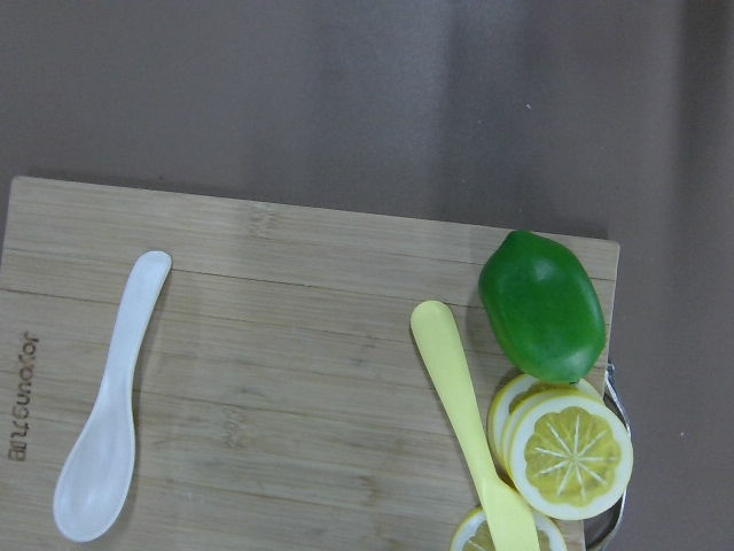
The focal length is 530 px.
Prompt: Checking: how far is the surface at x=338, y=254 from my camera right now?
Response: 28.0 centimeters

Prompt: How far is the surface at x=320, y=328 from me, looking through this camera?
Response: 27.9 centimeters

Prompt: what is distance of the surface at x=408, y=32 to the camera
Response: 29.6 centimeters

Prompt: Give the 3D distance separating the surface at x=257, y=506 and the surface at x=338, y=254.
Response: 13.9 centimeters

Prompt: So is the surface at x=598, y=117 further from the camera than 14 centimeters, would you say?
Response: Yes

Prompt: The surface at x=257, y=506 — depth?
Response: 27.9 centimeters

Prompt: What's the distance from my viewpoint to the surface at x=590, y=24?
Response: 29.0 centimeters

